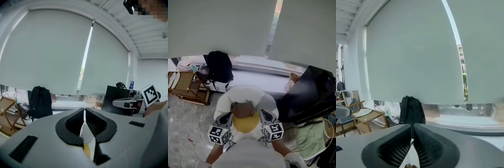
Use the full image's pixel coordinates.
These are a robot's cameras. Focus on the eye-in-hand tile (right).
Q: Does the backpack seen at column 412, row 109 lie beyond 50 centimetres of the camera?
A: Yes
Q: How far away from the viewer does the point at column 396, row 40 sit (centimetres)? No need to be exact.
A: 101 centimetres
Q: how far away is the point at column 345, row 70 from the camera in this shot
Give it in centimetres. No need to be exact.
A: 234 centimetres
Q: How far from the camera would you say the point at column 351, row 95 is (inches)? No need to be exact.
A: 80 inches
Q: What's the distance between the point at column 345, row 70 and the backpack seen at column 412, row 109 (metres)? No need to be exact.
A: 3.34 metres
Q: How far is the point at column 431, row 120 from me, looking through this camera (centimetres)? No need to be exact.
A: 110 centimetres
